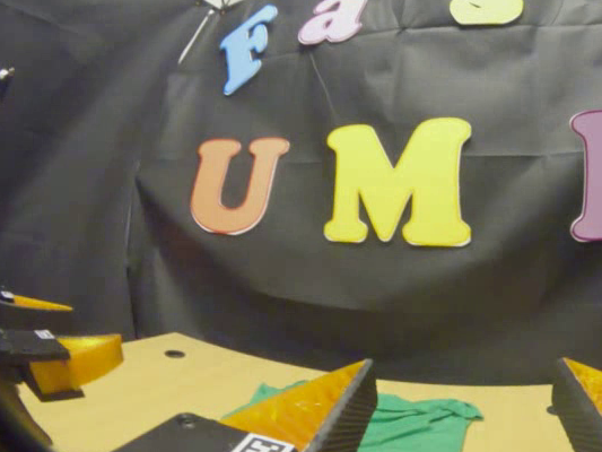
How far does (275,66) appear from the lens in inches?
41.01

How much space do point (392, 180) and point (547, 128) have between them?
0.366 m

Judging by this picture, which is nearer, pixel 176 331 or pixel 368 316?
pixel 368 316

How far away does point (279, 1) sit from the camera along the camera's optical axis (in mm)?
1119

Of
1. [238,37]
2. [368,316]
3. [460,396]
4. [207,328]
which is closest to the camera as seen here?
[460,396]

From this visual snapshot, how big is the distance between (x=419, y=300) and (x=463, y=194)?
27.5 cm

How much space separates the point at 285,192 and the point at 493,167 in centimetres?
51.7

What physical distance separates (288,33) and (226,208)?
0.646m

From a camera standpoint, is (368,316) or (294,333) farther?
(294,333)

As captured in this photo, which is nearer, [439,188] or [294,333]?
[439,188]

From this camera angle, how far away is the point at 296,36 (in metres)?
1.021

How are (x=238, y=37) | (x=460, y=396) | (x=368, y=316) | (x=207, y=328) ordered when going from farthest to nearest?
(x=238, y=37), (x=207, y=328), (x=368, y=316), (x=460, y=396)

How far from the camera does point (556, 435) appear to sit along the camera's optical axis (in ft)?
1.254

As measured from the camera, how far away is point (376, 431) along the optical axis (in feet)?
1.678

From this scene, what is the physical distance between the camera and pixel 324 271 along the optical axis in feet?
2.800

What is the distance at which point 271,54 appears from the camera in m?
1.062

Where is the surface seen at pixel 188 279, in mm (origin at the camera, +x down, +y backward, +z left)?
(178, -1065, 362)

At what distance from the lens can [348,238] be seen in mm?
832

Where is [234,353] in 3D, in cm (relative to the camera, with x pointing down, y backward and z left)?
(37.3, -92.3, 21.2)

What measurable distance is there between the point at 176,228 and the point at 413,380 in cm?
80.9

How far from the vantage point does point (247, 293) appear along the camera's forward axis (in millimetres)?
950

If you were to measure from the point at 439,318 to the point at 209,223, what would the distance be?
0.676m

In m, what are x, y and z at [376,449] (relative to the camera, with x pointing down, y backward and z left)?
(0.387, -0.456, -0.067)
